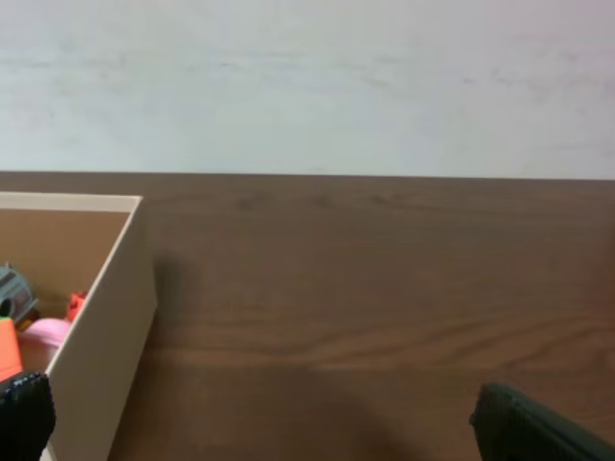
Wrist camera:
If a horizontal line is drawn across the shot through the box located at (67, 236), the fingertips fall below it.
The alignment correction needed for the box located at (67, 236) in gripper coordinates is 149 mm left and 64 mm down.
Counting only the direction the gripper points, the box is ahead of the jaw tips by 244 mm.
